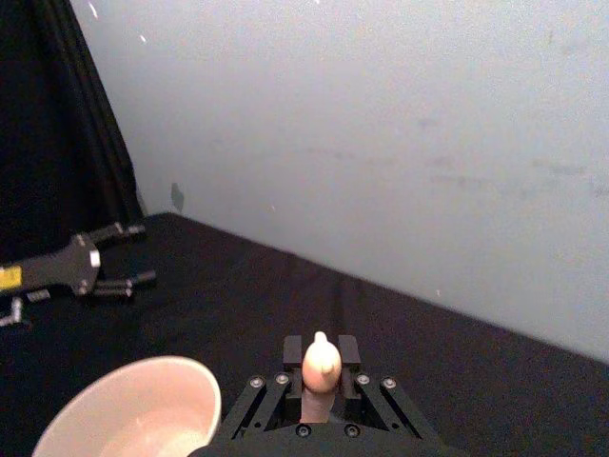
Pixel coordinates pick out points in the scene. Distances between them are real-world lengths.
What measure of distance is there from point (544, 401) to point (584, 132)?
22.7 cm

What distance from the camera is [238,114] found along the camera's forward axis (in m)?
0.59

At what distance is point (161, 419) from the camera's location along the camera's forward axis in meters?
0.33

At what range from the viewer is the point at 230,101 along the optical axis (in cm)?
59.1

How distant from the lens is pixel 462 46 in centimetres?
33.6

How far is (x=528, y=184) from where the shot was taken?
0.34m

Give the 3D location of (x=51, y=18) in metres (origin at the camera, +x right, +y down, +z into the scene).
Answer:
(-0.547, -0.459, 0.811)

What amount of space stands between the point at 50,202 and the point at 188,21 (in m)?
0.58

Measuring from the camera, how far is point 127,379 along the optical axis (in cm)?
32.3

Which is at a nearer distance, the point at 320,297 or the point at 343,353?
the point at 343,353

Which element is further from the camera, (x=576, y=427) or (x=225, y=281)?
(x=225, y=281)

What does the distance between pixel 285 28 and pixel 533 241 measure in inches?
14.63

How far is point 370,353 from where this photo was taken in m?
0.40

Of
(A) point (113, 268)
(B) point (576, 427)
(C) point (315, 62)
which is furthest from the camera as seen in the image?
(A) point (113, 268)

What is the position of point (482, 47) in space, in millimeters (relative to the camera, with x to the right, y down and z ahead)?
(158, -159, 324)

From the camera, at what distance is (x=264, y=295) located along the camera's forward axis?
0.52 metres

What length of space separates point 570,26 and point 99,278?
0.47 m

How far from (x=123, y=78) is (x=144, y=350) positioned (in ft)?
2.04

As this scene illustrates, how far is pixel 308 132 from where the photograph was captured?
50.5 centimetres

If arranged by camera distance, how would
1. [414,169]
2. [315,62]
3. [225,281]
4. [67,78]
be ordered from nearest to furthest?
[414,169] → [315,62] → [225,281] → [67,78]

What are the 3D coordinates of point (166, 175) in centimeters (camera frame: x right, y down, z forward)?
(-30.9, -12.0, 84.8)

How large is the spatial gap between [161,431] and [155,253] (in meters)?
0.43

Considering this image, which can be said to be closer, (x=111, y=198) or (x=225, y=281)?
(x=225, y=281)
